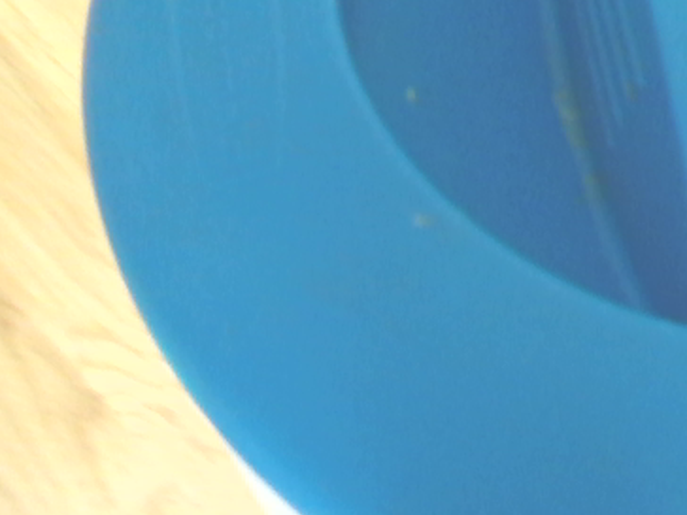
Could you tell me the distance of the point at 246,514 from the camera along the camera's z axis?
1.275 ft

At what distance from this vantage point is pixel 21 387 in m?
0.377

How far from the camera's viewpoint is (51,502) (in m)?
0.381

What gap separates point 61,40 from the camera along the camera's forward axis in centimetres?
37.0

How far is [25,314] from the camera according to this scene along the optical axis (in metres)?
0.375

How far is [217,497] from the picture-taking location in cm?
38.7

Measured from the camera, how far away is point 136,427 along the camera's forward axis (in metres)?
0.382

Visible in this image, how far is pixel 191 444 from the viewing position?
15.14 inches
